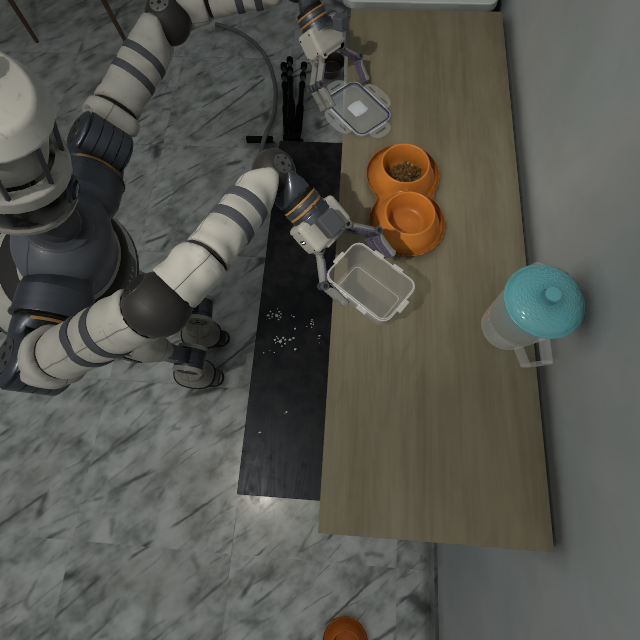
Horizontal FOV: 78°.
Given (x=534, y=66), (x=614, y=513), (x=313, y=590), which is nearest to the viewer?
(x=614, y=513)

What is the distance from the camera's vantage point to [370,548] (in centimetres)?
144.3

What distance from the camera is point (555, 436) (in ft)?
2.241

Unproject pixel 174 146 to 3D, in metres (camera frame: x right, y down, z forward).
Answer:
(-0.739, -0.881, 2.013)

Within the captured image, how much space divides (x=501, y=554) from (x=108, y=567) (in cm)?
136.2

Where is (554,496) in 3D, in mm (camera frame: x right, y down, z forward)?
(400, 301, 676)

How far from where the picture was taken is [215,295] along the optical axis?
69.28 inches

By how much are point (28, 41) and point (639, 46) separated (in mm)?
2978

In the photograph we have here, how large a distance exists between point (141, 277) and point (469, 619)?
1160mm

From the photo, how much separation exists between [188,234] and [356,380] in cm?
141.3

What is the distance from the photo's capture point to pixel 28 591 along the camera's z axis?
1.430 meters

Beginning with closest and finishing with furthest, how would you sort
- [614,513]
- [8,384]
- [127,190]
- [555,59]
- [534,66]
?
[614,513] < [8,384] < [555,59] < [534,66] < [127,190]

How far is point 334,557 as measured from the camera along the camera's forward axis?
143.7 cm

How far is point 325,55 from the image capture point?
838mm

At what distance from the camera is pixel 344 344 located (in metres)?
0.752

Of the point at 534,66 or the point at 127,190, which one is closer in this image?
the point at 534,66

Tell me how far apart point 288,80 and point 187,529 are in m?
2.118

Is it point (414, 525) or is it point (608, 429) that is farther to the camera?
point (414, 525)

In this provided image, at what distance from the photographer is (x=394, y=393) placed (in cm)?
72.1

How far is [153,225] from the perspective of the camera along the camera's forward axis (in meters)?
1.876

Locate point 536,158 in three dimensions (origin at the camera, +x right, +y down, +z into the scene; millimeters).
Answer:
(442, -330, 810)

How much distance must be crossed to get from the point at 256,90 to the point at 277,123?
25.2 cm

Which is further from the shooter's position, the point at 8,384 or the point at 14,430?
the point at 14,430
